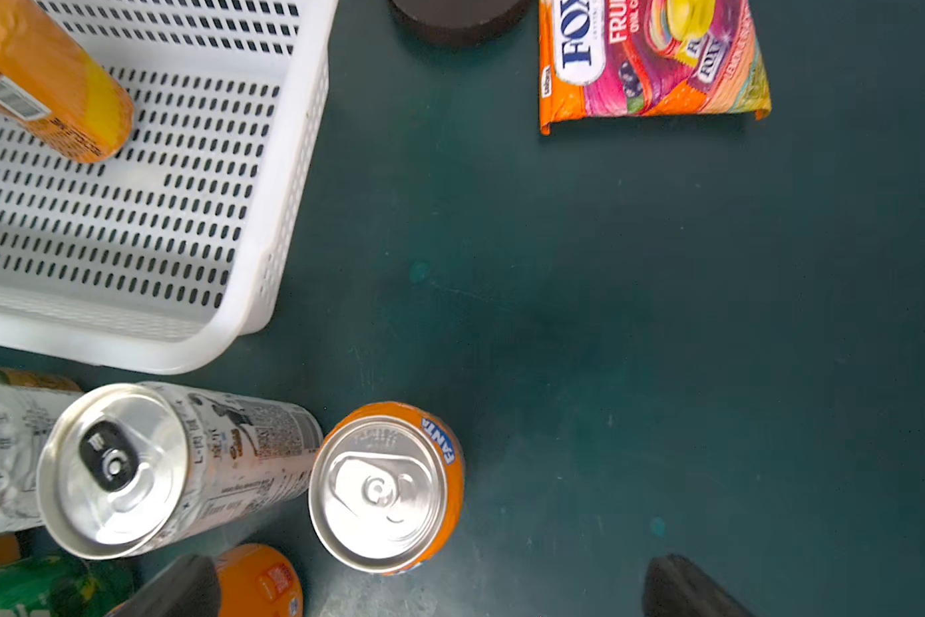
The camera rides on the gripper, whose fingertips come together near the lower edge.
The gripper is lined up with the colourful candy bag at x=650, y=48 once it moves 6 in right and 4 in up.
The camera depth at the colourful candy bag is 12 in.
